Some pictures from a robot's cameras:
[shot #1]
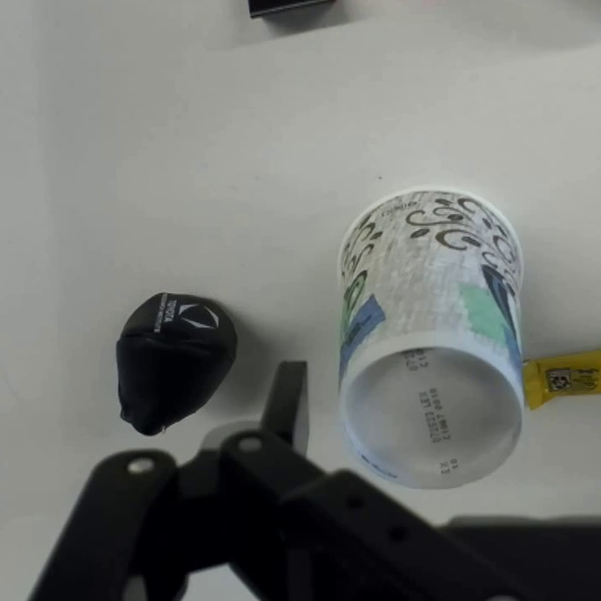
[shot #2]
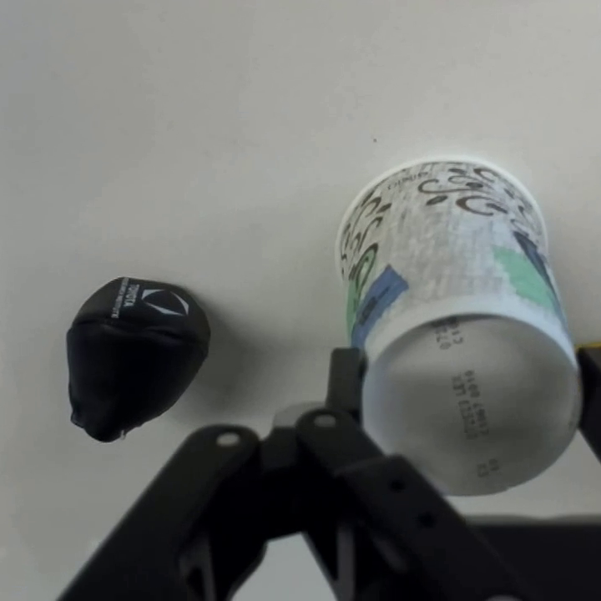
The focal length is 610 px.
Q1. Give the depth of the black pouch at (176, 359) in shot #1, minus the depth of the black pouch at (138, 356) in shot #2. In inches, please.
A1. 1.6

